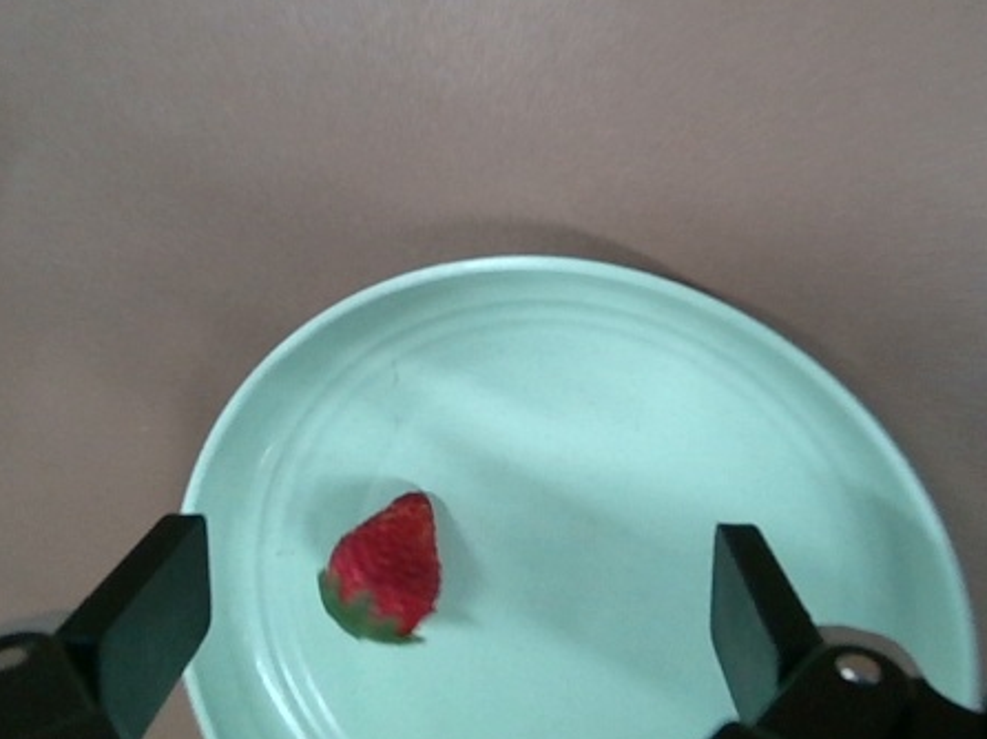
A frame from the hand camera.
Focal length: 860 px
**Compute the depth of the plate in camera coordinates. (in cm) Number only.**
21.8

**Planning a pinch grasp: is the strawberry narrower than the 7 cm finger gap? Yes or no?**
yes

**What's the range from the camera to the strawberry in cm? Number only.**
22.5

